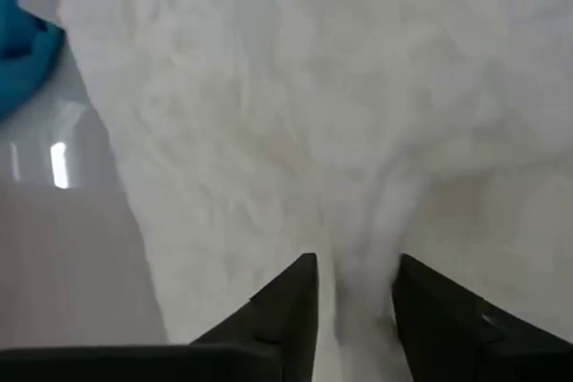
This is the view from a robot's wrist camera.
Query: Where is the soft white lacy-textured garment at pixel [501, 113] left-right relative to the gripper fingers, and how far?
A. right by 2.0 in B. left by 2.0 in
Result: A
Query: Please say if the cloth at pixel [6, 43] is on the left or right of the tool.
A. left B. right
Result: A
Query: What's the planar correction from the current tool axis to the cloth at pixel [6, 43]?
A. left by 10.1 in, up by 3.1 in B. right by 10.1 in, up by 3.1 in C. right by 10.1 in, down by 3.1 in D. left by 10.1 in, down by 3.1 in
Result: A
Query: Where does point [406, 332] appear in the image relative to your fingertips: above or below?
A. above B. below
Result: B
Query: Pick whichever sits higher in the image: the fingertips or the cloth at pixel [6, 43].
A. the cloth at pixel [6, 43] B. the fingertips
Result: A
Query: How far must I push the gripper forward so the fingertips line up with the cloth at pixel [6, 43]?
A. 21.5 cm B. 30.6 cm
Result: A
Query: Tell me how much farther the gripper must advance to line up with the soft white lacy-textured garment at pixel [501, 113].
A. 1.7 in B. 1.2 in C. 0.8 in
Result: B
